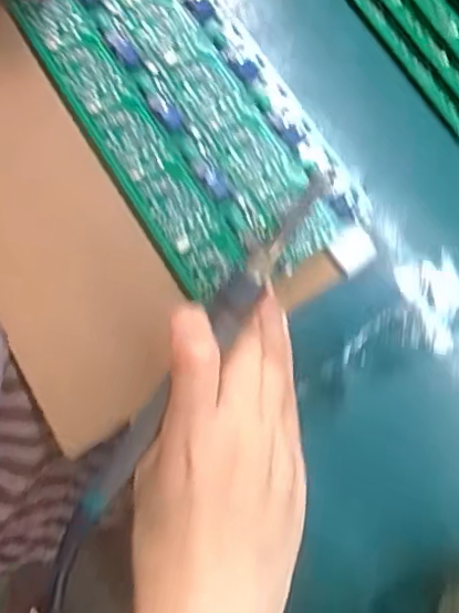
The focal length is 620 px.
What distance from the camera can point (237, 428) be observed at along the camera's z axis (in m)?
0.282

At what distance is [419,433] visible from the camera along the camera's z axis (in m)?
0.347

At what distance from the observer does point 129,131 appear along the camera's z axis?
0.328 m

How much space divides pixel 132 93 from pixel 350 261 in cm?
15.1

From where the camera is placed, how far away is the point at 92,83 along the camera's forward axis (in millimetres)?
327

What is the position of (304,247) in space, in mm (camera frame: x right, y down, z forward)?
(40, -35, 332)

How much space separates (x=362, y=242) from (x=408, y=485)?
119 millimetres

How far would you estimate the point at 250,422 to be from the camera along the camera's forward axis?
0.937 feet

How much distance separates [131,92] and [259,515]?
0.213 meters

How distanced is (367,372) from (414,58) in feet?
0.579

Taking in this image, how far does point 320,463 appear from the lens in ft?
1.133

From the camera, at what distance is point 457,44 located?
0.321 m

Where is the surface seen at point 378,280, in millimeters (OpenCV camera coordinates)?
(79, -19, 340)

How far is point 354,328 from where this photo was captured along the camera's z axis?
1.129ft

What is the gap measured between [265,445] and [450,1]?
0.248m

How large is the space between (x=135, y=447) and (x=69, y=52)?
210mm

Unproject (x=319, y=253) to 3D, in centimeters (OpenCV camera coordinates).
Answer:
(4.8, -3.2, 33.8)

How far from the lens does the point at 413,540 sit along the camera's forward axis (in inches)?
13.63
